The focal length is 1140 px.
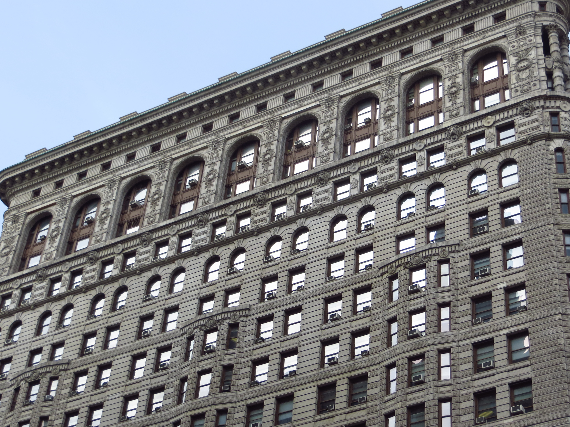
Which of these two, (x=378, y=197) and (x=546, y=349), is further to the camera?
(x=378, y=197)

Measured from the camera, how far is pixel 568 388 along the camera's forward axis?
61.2 m

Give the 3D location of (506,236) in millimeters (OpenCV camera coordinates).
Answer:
(13721, 1401, 70598)

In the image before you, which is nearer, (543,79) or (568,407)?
(568,407)

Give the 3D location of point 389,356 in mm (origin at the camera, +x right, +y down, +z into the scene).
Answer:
(6309, 8658, 68958)

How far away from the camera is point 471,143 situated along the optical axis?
7879 centimetres

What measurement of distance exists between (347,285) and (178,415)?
45.8 ft

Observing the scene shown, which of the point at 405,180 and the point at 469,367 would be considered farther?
the point at 405,180

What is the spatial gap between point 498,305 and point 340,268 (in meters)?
13.3

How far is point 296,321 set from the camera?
7608 centimetres

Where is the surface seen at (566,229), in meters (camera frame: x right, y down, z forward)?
(17.11, 0.98, 69.25)

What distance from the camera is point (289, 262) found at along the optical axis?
79.5m

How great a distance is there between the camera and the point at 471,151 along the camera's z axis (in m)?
78.1

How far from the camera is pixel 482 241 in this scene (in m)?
71.3

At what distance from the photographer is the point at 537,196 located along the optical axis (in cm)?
7147

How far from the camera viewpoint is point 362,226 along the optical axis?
78883 millimetres

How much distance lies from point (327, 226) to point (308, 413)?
1525 cm

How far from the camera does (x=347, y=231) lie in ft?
259

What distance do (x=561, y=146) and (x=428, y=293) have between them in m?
13.6

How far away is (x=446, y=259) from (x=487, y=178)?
7052 mm

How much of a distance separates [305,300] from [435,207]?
34.9 ft
